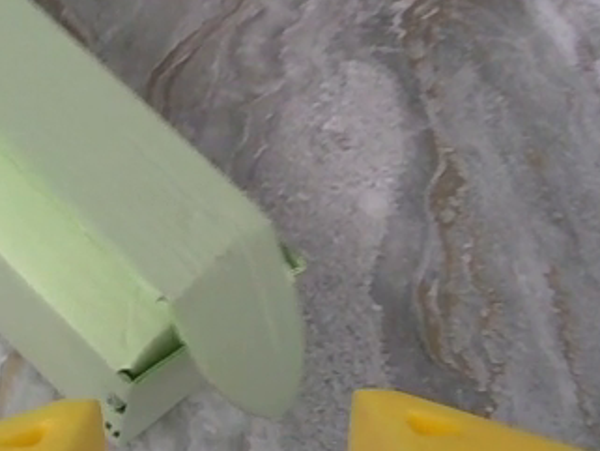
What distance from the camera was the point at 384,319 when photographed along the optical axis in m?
0.260

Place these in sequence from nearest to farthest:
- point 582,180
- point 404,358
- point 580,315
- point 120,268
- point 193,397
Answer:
point 120,268 → point 193,397 → point 404,358 → point 580,315 → point 582,180

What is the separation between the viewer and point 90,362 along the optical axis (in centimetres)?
13.9

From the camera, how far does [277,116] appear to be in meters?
0.282

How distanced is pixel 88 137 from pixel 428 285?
168 mm

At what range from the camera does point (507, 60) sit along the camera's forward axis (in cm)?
32.3

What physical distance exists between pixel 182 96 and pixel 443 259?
0.375 ft

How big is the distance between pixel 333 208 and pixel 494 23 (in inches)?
4.99

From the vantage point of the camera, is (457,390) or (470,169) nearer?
(457,390)

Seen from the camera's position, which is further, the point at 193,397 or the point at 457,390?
the point at 457,390

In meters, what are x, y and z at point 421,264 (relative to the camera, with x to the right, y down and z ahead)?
(0.043, 0.014, 0.272)

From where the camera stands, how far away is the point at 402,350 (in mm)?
256

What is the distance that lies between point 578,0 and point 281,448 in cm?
25.0

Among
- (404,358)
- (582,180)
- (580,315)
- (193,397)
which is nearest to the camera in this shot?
(193,397)

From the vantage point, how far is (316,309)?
0.834 feet

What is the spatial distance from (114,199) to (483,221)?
191 millimetres

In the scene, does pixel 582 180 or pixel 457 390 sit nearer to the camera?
pixel 457 390

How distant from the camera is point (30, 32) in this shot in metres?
0.135

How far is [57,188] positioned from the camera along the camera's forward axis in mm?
118

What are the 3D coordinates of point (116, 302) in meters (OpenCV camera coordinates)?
(-0.033, 0.014, 0.129)

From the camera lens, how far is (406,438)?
81 millimetres

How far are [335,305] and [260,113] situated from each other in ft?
0.260

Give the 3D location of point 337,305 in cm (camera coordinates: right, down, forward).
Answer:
(1.2, 2.7, 25.7)
